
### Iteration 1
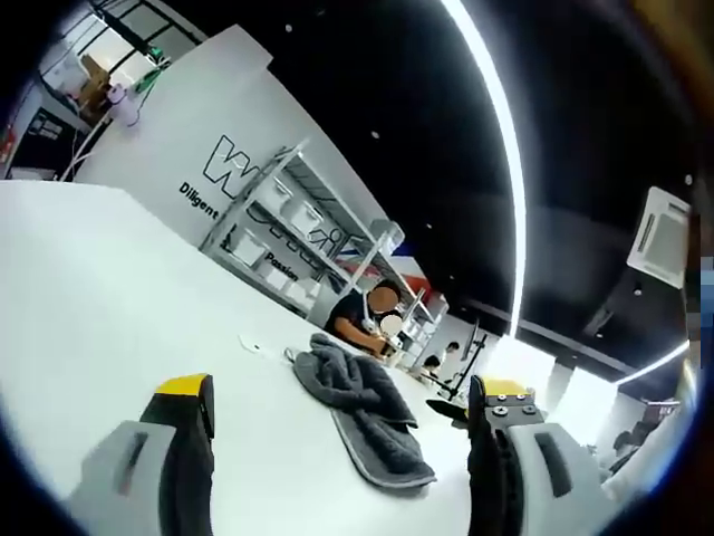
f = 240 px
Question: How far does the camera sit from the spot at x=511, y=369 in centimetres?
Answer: 453

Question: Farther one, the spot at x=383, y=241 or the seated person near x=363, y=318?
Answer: spot at x=383, y=241


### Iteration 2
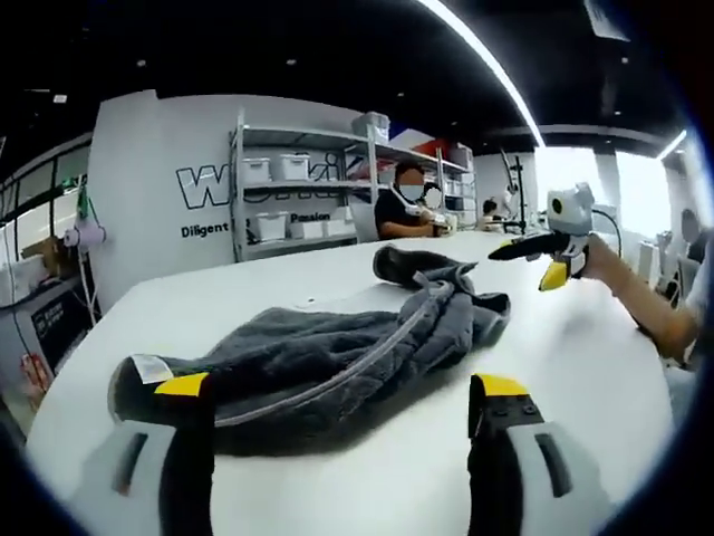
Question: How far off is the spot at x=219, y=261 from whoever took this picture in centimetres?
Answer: 230

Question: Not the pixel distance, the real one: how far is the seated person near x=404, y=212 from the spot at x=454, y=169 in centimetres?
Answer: 344

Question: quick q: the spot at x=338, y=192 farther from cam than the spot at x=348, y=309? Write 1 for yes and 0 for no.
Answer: 1


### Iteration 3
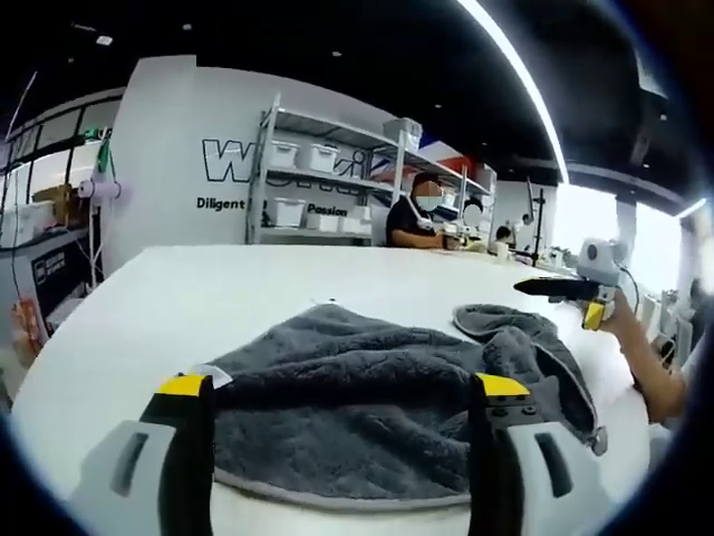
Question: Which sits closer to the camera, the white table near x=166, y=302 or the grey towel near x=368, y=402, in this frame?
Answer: grey towel

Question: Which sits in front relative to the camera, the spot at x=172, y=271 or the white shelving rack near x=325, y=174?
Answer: spot at x=172, y=271

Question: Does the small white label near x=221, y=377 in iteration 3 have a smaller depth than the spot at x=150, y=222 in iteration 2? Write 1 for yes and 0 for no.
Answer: 1

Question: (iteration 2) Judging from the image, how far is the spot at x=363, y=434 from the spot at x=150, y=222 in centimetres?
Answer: 262

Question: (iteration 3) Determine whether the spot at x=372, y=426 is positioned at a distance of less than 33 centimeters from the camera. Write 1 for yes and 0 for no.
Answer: 1

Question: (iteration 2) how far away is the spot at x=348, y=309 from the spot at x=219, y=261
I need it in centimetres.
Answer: 239

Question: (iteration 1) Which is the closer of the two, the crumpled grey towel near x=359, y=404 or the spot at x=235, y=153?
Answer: crumpled grey towel near x=359, y=404

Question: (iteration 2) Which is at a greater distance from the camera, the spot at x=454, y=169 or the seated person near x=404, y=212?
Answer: spot at x=454, y=169

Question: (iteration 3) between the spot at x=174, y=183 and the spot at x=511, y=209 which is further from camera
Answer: spot at x=511, y=209

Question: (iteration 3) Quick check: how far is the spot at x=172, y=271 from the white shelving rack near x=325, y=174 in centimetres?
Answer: 184

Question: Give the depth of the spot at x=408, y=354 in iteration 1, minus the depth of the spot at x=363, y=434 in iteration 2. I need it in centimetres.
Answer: 495

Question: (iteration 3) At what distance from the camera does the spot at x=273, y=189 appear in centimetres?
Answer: 243

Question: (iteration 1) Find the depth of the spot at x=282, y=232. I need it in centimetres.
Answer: 272

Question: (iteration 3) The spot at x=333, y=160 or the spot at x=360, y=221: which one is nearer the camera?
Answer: spot at x=333, y=160

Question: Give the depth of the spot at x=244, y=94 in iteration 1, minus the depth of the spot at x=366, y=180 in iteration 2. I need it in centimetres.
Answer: -129

